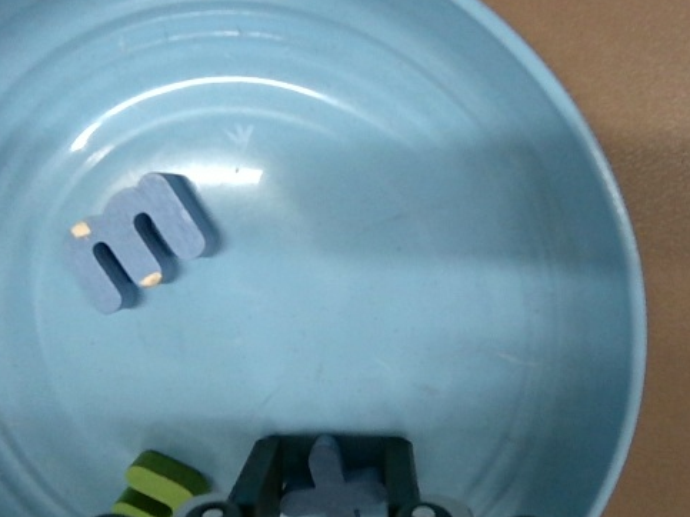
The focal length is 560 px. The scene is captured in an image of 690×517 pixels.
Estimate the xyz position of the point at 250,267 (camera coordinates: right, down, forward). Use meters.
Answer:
(-0.025, 0.003, 0.149)

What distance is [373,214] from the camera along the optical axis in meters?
0.14

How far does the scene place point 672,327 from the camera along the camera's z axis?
14.6cm

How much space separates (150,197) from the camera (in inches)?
5.54

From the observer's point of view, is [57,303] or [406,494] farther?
[57,303]

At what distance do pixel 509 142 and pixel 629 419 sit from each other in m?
0.07

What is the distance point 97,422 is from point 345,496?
7.6 cm

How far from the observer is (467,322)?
145mm

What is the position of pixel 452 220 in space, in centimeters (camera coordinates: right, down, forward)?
(2.7, -1.0, 14.1)

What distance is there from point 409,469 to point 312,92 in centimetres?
9.8

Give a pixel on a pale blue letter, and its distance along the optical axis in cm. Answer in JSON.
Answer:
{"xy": [330, 487], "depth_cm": 14.5}

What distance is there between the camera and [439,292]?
0.475 ft

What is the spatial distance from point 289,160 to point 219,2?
0.129 feet

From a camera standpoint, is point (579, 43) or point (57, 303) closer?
point (579, 43)

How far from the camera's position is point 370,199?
0.14m

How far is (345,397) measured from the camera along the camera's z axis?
153 millimetres

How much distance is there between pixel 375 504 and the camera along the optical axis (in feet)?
0.47
